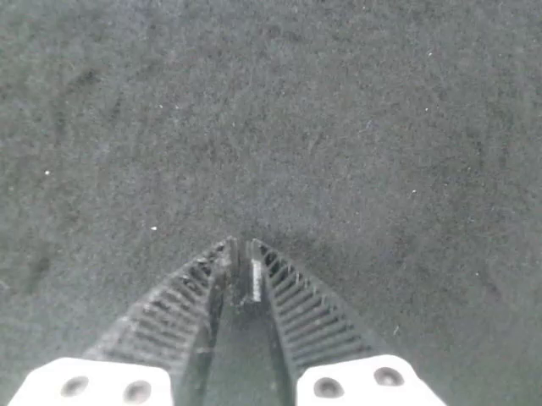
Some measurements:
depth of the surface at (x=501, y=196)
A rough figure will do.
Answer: 6 in
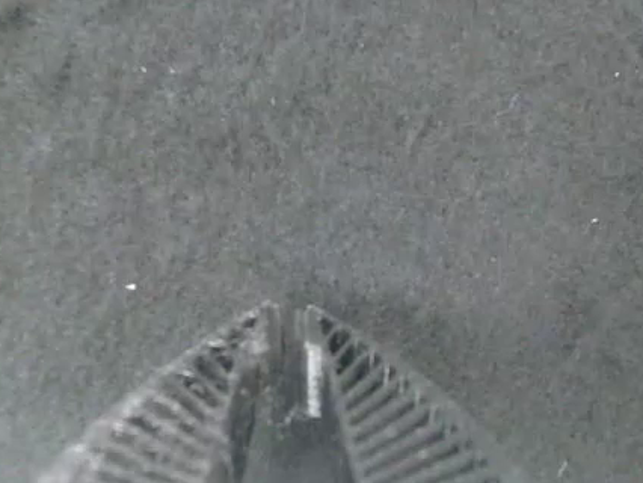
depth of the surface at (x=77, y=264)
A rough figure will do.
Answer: 5 in
